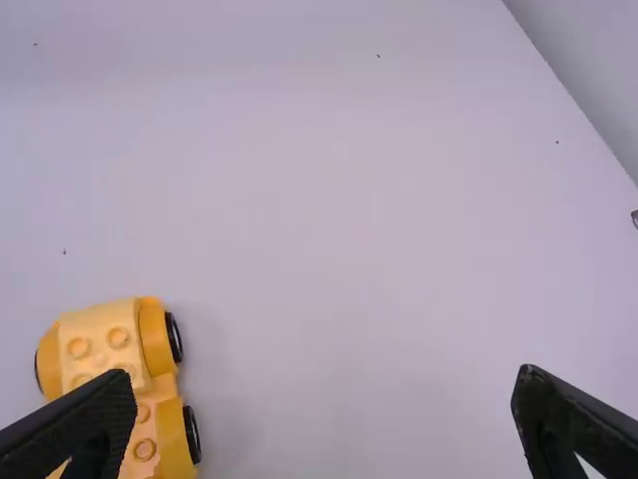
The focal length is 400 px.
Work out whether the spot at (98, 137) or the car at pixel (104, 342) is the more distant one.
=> The spot at (98, 137) lies farther out.
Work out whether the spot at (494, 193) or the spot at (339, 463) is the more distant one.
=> The spot at (494, 193) lies farther out.
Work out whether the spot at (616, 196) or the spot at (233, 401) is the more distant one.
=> The spot at (616, 196) lies farther out.
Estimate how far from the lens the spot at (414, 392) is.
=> Looks like 22.7 cm.
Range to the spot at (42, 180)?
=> 24.0 cm or so.
